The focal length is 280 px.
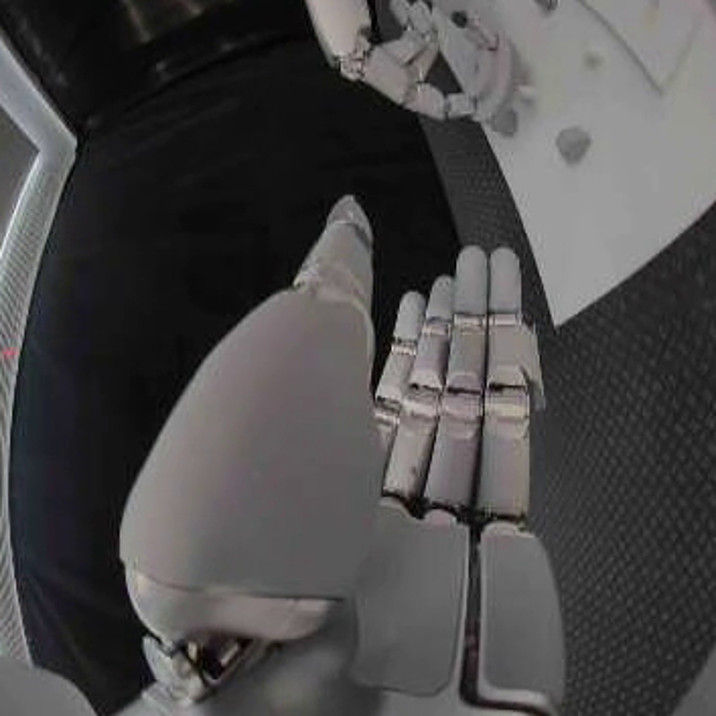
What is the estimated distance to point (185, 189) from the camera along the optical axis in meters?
0.82

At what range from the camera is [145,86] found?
92.1 cm

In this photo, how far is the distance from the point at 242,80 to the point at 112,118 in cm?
88.7

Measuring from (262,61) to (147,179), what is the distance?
2.322 feet

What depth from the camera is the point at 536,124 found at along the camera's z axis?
16.0cm

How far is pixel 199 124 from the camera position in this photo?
0.91 m

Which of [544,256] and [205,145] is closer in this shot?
[544,256]

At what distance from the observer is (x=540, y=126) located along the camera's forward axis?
15.8 cm

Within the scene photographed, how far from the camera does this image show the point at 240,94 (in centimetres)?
91.3

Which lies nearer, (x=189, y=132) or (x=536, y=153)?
(x=536, y=153)

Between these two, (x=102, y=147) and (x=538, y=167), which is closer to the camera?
(x=538, y=167)

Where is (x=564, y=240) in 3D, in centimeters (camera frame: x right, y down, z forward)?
(15.2, -6.4, 16.5)

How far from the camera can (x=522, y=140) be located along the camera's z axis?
7.02 inches

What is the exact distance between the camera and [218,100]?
0.93 metres

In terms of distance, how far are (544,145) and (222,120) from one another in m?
1.21

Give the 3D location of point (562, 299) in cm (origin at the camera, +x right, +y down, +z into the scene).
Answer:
(15.3, -3.2, 17.5)

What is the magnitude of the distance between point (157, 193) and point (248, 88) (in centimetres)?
54.6

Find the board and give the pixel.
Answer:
(641, 175)
